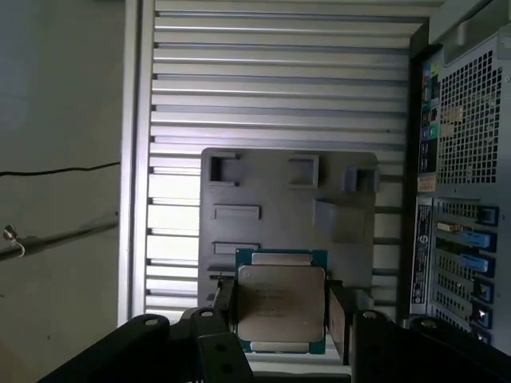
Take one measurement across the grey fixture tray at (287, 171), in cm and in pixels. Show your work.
True size ~ 21.5 cm
Edge pixels: (200, 226), (373, 230)
Apparent size = sqrt((373 - 200)**2 + (230 - 226)**2) = 173 px
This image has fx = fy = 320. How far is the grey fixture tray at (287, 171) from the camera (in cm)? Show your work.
Distance = focal length * true size / apparent size = 320 * 21.5 / 173 = 39.8 cm
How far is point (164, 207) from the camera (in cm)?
40.6
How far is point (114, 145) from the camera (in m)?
1.26
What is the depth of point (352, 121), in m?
0.39
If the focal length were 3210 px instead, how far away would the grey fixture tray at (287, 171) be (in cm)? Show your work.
Distance = focal length * true size / apparent size = 3210 * 21.5 / 173 = 398.9 cm
